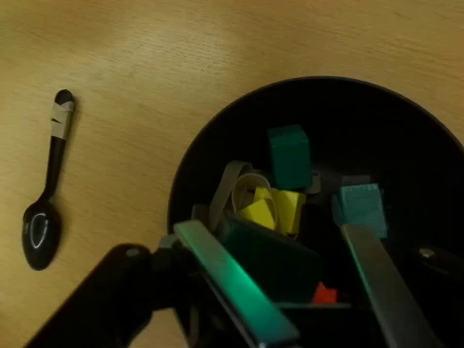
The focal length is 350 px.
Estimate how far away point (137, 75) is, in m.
0.315
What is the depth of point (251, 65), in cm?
29.4
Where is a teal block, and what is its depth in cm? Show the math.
Pixel: (289, 146)
Edges: (286, 126), (294, 189)
Size in the image = √((294 - 286)² + (189 - 126)²) = 64 px
Physical size ≈ 4.3 cm
Distance = focal length · physical size / size in the image = 350 · 4.3 / 64 = 23.5 cm
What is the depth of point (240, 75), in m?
0.294
